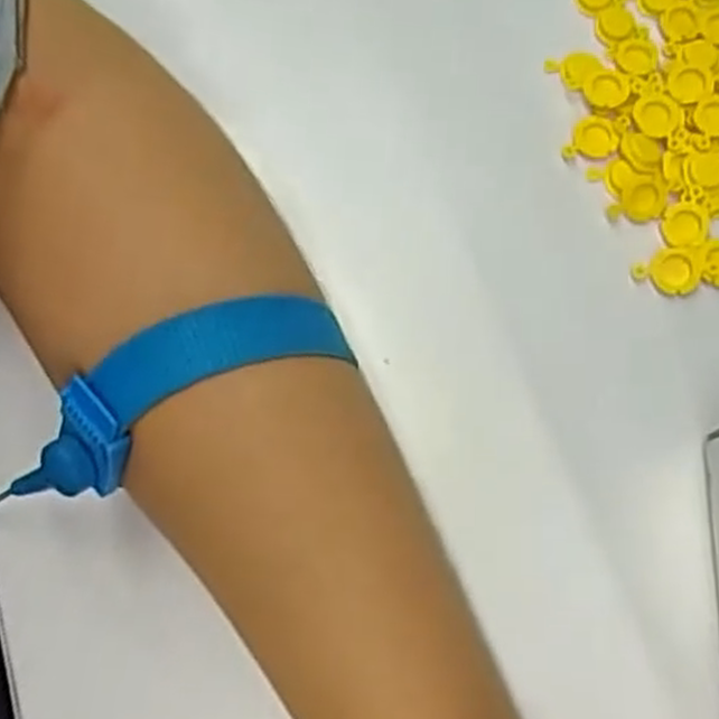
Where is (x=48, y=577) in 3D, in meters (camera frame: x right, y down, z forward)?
(-0.098, 0.067, 0.288)

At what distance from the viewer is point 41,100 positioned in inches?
8.84

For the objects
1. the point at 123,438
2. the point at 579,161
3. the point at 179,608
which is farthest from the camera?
the point at 579,161

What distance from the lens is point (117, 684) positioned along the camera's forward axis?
27.7 cm

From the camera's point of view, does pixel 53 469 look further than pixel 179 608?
No

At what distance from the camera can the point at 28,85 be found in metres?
0.23

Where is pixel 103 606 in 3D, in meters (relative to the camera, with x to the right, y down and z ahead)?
(-0.079, 0.075, 0.282)

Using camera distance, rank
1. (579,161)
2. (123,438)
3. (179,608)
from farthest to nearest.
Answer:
(579,161) > (179,608) > (123,438)

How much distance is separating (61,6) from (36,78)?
1.38 inches

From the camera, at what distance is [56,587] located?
0.29m

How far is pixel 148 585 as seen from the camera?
0.28 m

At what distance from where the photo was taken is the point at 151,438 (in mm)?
231

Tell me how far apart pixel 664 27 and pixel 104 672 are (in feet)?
1.00

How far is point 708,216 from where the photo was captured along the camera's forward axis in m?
0.29

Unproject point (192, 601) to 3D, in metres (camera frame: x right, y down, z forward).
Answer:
(-0.051, 0.073, 0.278)

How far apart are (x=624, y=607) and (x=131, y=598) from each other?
15.6 centimetres

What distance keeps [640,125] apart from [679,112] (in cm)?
1.6

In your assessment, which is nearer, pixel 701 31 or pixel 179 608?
pixel 179 608

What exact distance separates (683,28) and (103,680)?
0.31 m

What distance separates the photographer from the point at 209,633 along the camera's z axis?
0.28 meters

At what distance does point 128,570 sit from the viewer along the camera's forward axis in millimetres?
283

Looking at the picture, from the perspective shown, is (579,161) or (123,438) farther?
(579,161)

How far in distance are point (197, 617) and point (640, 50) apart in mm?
260
